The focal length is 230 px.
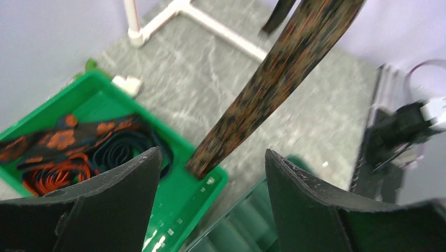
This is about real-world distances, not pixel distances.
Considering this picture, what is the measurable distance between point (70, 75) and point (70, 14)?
143 mm

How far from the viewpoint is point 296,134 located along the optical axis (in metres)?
0.590

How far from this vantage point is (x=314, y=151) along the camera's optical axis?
0.580m

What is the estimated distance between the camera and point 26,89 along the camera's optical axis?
0.449 meters

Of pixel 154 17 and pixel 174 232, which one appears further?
pixel 154 17

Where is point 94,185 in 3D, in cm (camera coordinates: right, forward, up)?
(-4.7, 8.3, -2.2)

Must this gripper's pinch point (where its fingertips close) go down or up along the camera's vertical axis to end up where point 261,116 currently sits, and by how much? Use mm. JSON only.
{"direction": "up", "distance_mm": 35}

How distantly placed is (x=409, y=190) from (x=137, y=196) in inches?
28.46

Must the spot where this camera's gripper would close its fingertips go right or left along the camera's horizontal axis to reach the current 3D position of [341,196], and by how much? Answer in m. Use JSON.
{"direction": "right", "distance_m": 0.046}

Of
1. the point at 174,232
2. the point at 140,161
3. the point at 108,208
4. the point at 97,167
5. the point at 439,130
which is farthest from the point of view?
the point at 439,130

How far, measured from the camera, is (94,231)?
7.1 centimetres

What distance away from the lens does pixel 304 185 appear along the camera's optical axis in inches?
3.44

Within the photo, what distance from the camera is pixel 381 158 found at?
1.935 feet

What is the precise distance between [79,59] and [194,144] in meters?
0.336

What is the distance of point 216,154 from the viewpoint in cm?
41.8

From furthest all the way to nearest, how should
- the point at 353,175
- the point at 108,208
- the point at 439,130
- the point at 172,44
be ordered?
the point at 172,44 → the point at 353,175 → the point at 439,130 → the point at 108,208

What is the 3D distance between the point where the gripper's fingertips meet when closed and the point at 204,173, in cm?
30.0

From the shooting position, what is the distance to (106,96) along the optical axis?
0.522 metres

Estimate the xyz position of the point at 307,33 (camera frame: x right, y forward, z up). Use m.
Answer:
(0.102, 0.272, 0.113)

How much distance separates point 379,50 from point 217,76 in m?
0.548

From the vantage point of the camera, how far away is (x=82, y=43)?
20.08 inches

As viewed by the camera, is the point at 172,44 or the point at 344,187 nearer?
the point at 344,187

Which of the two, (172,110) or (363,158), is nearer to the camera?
(172,110)

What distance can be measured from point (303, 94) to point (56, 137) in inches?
23.73

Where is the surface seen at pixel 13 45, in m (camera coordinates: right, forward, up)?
(-0.356, 0.383, 0.139)

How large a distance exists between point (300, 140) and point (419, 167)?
0.354m

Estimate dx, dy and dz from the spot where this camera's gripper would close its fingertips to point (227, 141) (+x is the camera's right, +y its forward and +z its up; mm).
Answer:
(14, 255, -9)
